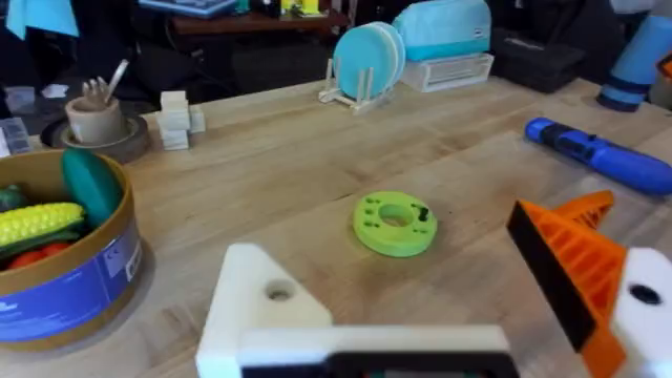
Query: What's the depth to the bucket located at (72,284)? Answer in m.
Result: 0.255 meters
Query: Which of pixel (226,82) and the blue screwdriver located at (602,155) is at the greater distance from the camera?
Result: pixel (226,82)
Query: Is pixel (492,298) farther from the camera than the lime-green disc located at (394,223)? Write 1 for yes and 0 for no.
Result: 0
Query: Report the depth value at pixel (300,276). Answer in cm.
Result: 36.5 centimeters
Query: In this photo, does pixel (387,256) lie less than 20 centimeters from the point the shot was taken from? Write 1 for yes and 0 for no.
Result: 0
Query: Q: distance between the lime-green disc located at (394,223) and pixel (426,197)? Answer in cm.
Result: 7.4 centimeters
